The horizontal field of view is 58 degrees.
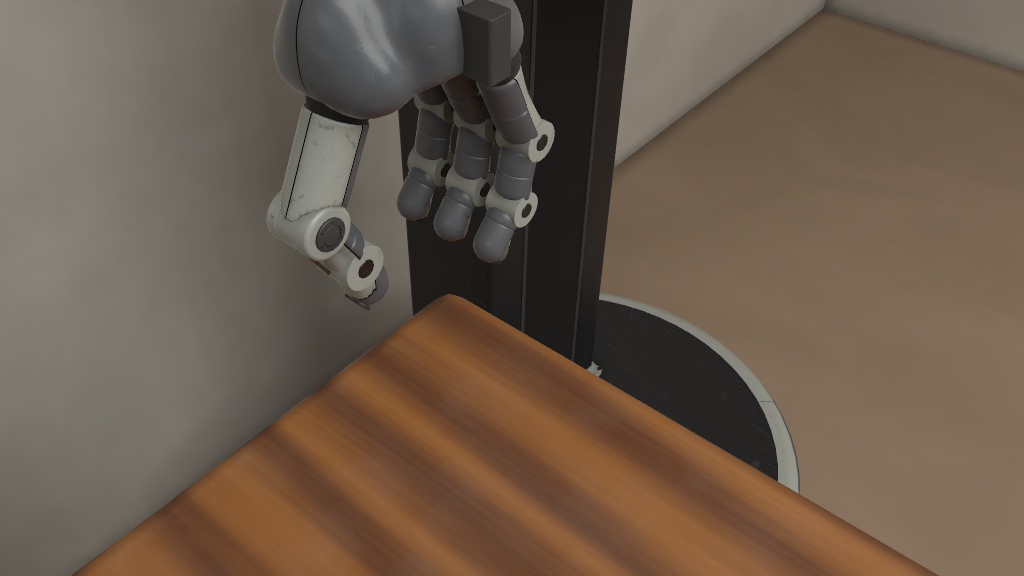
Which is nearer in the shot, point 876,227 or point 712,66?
point 876,227

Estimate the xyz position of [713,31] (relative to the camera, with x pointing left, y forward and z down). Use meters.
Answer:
(-0.488, 2.216, -0.621)

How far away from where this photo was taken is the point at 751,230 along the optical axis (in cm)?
194.9

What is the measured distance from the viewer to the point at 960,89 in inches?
95.18

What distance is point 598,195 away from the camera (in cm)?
104.4

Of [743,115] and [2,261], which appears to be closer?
[2,261]

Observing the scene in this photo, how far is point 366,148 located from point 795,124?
1.285 metres

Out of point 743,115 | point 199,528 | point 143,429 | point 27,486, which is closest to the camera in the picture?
point 199,528

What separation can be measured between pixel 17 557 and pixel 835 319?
1413mm

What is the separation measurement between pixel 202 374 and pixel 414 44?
1063 mm

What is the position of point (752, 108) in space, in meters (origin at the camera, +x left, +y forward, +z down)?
(-0.611, 2.324, -0.456)

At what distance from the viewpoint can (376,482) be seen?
1.623 ft

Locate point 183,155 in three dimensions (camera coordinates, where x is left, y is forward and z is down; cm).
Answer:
(40.8, 113.6, -16.4)

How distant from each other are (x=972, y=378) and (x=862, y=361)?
0.191 m

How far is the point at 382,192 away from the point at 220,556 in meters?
1.062

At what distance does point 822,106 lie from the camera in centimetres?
233.8

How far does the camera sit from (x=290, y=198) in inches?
16.49

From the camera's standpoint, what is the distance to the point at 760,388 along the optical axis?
1266 mm

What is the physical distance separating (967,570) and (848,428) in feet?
0.938

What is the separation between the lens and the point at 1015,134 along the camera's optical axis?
2.257 metres

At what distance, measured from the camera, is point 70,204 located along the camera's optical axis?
1041 millimetres

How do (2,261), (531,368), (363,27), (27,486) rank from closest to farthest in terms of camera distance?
(363,27)
(531,368)
(2,261)
(27,486)

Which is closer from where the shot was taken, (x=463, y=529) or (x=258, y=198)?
(x=463, y=529)
